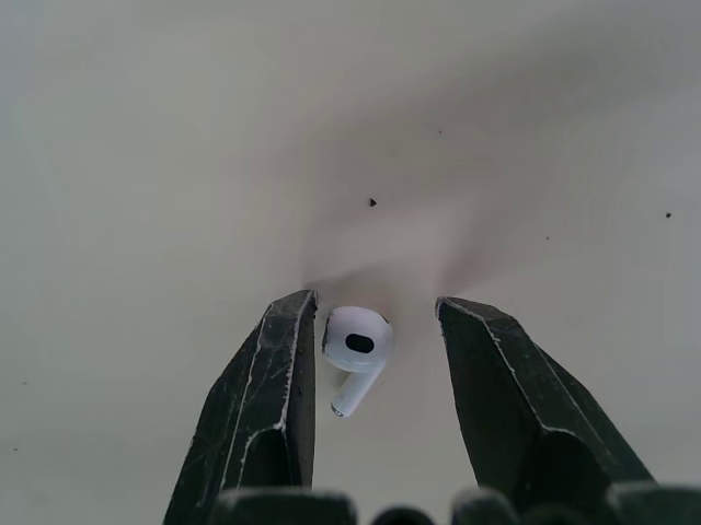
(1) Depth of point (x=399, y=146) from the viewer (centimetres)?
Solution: It's about 9.6 cm away.
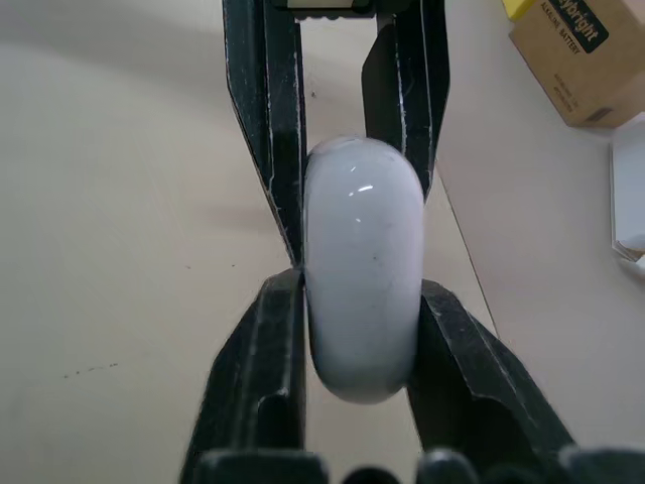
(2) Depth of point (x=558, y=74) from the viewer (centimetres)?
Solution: It's about 38.3 cm away.
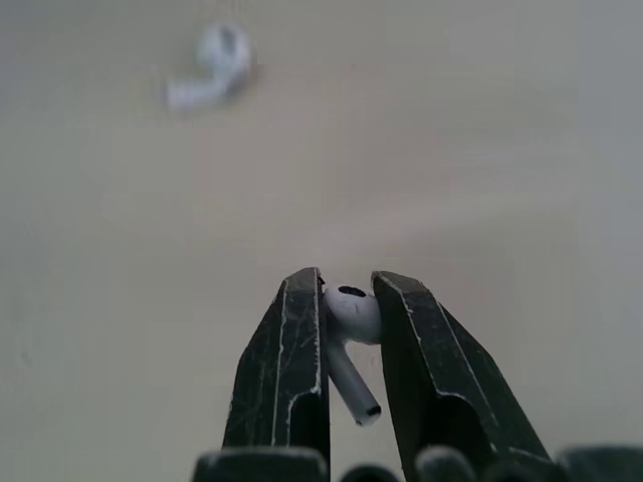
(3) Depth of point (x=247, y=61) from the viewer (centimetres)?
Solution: It's about 12.3 cm away.
